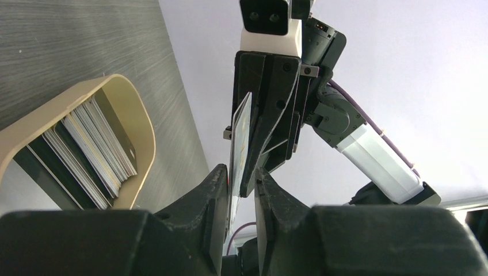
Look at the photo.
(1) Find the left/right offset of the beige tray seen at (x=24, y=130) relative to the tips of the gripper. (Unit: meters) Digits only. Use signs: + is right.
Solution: -0.126
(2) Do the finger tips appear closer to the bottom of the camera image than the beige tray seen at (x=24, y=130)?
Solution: yes
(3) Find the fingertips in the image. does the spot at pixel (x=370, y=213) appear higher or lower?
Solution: lower
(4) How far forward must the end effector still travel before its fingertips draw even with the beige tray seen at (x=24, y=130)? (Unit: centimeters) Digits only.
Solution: 1.4
